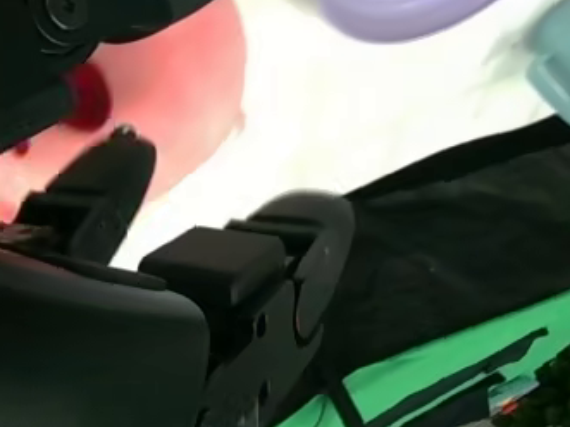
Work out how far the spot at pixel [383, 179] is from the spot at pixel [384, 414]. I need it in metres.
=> 0.363 m.
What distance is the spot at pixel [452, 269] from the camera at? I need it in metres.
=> 0.974 m.
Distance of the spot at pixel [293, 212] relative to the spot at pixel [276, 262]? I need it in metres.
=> 0.021 m.
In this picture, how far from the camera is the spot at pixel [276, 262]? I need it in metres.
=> 0.124 m.
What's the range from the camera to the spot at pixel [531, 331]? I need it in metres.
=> 1.144 m.
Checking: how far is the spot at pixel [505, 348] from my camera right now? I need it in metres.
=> 1.153 m.
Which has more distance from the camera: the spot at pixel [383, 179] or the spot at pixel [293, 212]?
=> The spot at pixel [383, 179].
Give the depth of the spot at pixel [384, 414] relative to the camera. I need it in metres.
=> 1.080 m.
